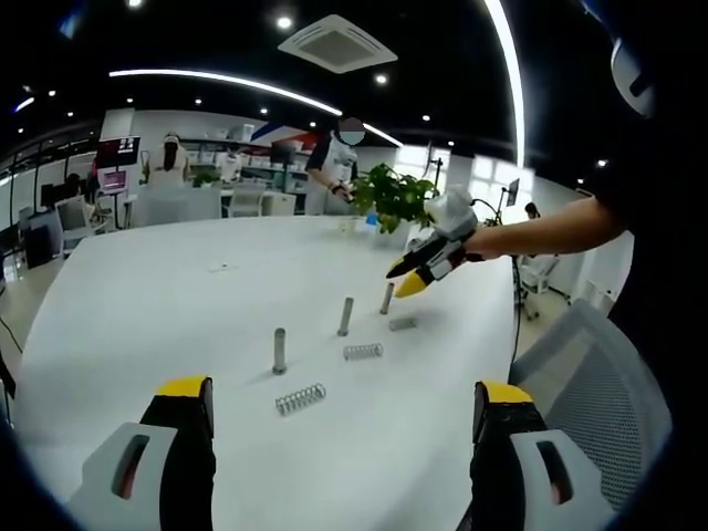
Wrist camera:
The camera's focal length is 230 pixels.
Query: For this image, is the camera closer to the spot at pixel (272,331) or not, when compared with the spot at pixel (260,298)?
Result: Yes
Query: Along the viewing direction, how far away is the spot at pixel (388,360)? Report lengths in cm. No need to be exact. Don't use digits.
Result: Twenty-nine centimetres
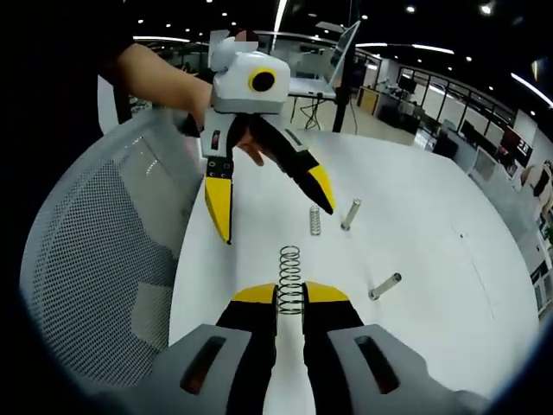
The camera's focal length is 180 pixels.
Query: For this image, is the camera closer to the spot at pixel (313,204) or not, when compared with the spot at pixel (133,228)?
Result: No
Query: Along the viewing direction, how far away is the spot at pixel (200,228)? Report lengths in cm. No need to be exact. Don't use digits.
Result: Twenty-five centimetres
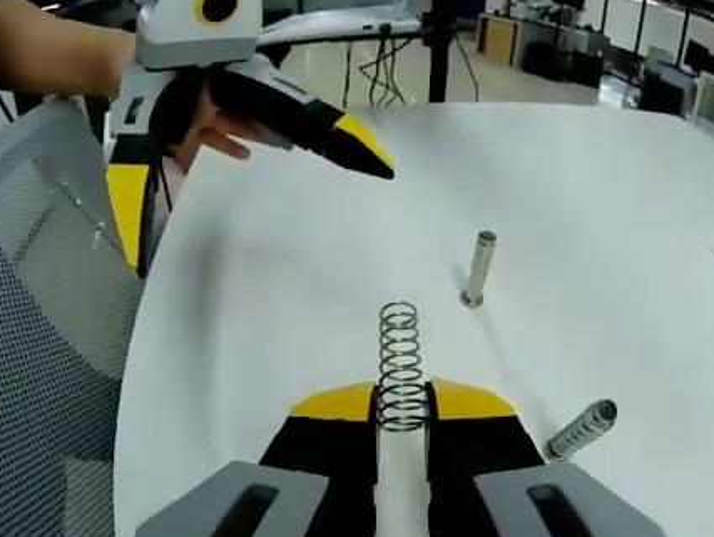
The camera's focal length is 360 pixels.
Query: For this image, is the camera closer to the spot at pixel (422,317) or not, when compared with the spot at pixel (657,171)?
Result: Yes
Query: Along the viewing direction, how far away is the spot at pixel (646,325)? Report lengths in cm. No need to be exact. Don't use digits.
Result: Twenty centimetres
